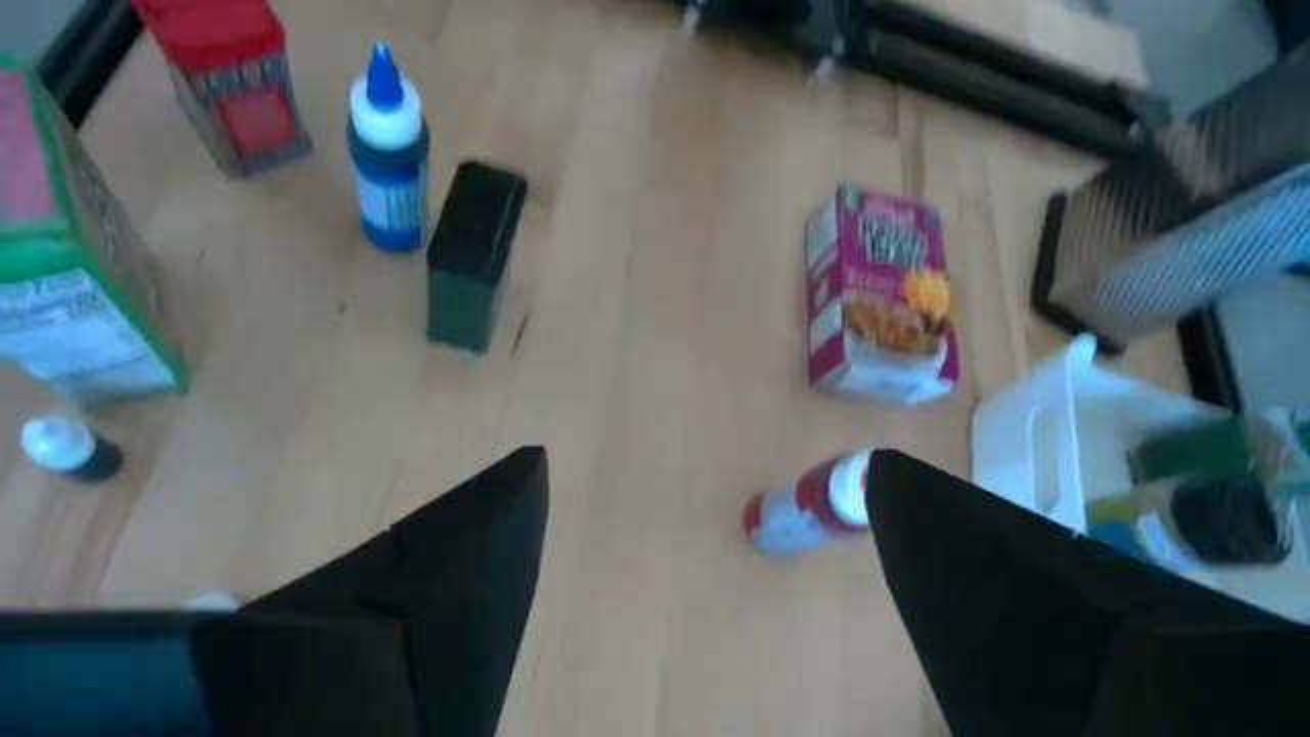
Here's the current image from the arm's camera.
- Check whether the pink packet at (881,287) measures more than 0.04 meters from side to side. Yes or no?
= yes
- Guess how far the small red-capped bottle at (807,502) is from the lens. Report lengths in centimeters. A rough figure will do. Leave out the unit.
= 29
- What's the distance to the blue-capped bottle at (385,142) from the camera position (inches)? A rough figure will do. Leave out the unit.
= 11
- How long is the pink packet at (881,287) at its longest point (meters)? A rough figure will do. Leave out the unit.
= 0.13
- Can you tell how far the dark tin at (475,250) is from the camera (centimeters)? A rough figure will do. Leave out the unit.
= 27
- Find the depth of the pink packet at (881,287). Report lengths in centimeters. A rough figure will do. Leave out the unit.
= 38
